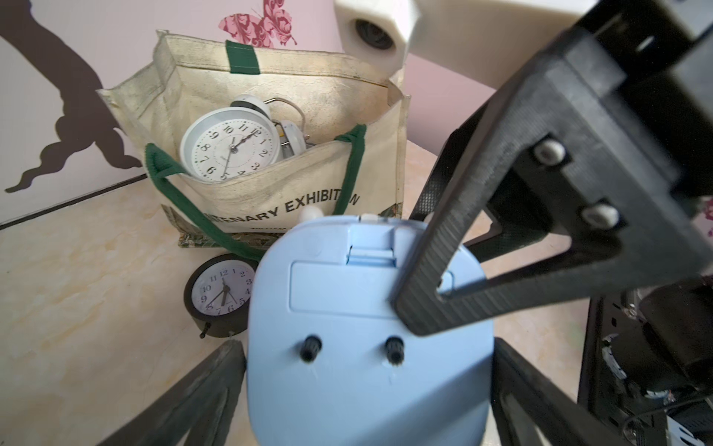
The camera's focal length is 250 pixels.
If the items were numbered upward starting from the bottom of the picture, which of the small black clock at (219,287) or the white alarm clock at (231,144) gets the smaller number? the small black clock
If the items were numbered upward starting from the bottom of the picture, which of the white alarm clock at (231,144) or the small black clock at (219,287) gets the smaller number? the small black clock
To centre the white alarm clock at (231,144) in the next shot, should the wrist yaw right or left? left
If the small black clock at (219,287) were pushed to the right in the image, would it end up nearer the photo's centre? yes
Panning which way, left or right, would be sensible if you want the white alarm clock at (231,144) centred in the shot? left
